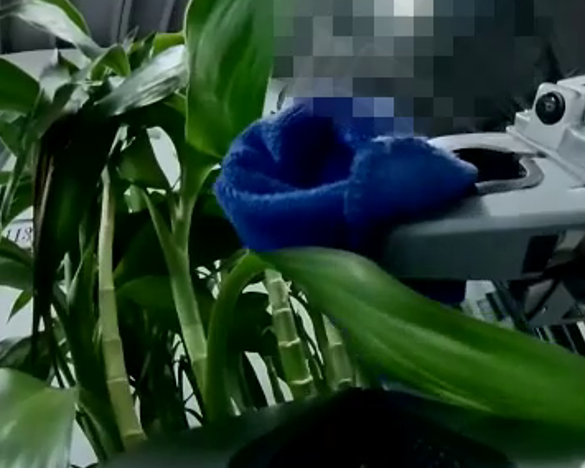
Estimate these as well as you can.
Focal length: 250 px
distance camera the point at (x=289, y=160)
0.101 meters
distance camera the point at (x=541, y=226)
0.073 meters
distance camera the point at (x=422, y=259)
0.093 meters
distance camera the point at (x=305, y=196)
0.089 meters
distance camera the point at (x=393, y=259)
0.096 meters
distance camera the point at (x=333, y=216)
0.089 meters
